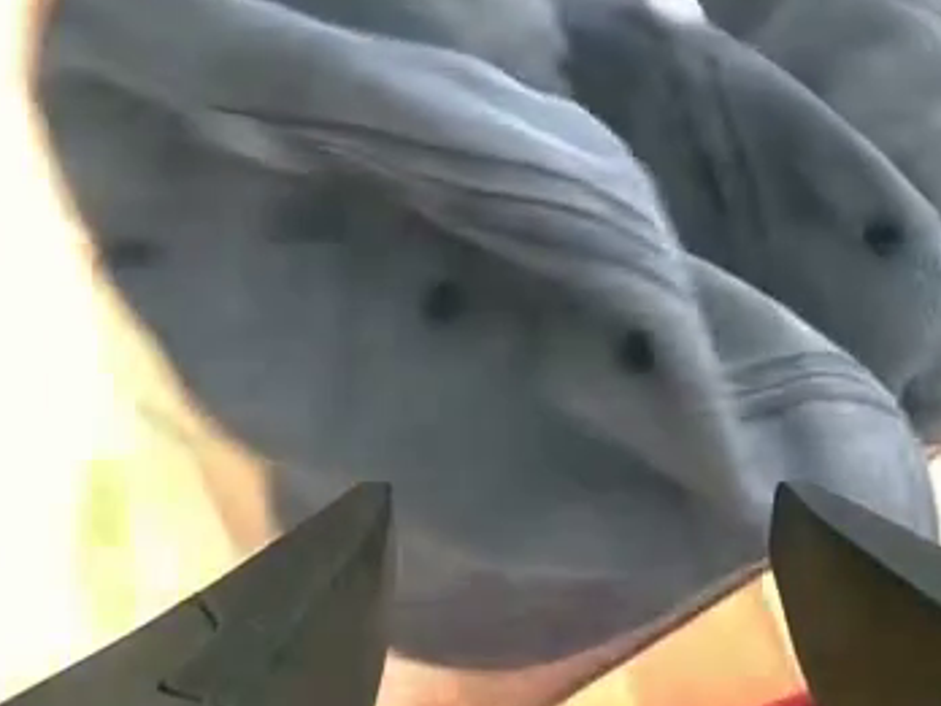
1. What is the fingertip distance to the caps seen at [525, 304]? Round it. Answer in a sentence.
The gap between the jaw tips and the caps seen at [525, 304] is about 6 cm.
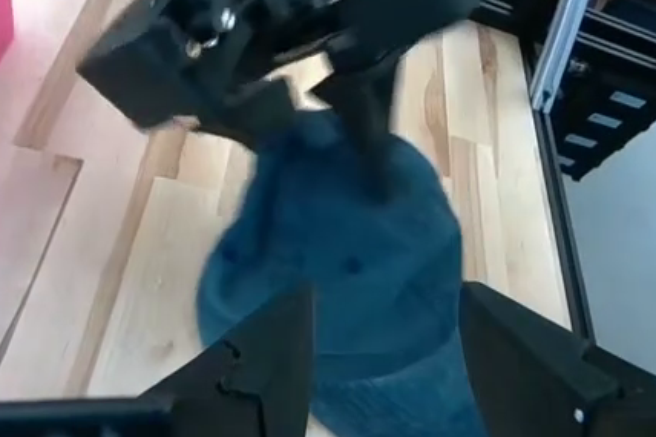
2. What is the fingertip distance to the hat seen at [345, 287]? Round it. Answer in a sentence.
The gap between the jaw tips and the hat seen at [345, 287] is about 15 cm.
